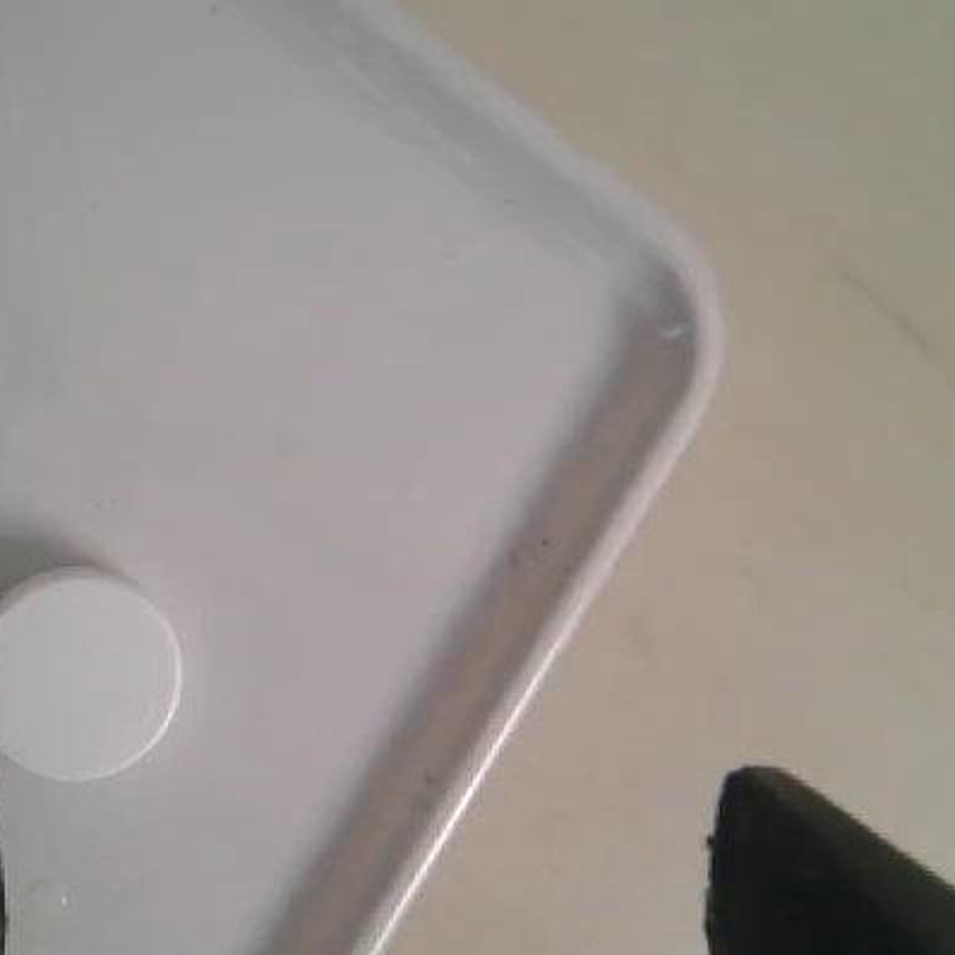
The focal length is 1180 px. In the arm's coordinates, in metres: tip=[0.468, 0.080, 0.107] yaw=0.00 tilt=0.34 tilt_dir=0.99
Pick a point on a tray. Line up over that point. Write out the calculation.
Tray: pixel (219, 301)
Where the gripper would land: (225, 648)
Gap right in the image ≈ -0.002 m
Gap up in the image ≈ 0.071 m
Image right, in the arm's axes = (cos(yaw), sin(yaw)) = (cos(0.00), sin(0.00)) = (1.000, 0.000)
Image up, in the arm's axes = (-sin(yaw), cos(yaw)) = (0.000, 1.000)
Move = gap right × image right + gap up × image up = -0.002 × (1.000, 0.000) + 0.071 × (0.000, 1.000) = (-0.002, 0.071) m
Goal = tip + move = (0.468, 0.080) + (-0.002, 0.071) = (0.466, 0.151) m
Distance to move = √((-0.002)² + 0.071²) = 0.071 m
Lined up to begin with (within 0.02 m)? 0.071 ≥ 0.02, so no
